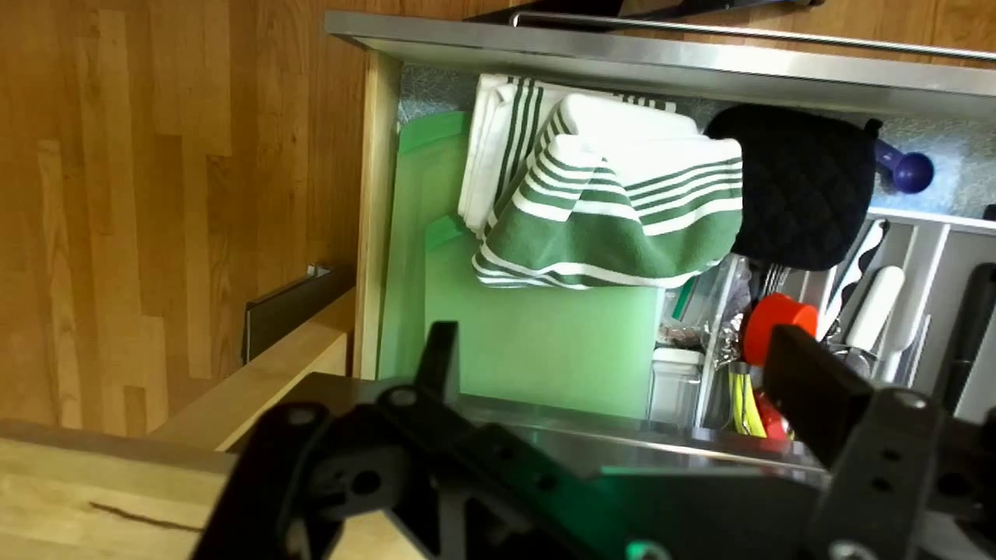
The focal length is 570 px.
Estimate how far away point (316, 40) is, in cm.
118.0
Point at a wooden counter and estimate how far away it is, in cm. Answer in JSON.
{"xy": [94, 481], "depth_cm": 36.3}
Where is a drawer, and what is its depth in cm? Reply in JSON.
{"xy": [661, 55], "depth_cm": 48.0}
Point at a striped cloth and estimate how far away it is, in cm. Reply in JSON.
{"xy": [622, 222], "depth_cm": 56.8}
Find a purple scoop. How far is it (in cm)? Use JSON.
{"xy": [911, 172], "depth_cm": 63.7}
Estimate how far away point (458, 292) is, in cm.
68.4
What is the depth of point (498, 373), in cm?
70.7
